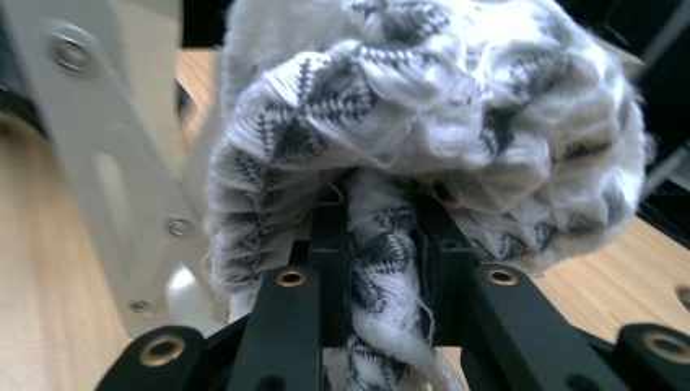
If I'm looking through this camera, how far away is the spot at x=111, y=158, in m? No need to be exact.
0.12 metres
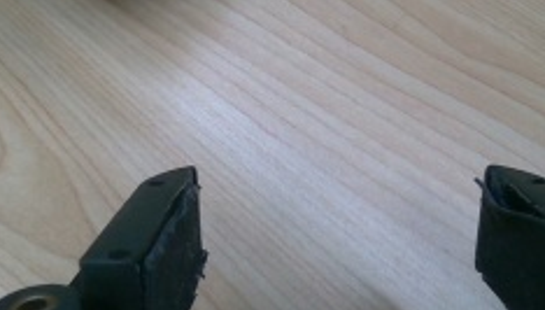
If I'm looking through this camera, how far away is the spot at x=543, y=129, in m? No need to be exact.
0.15 metres
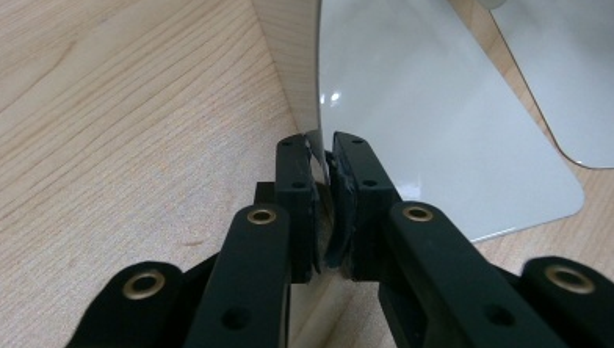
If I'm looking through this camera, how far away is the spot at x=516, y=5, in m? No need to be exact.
0.16 metres
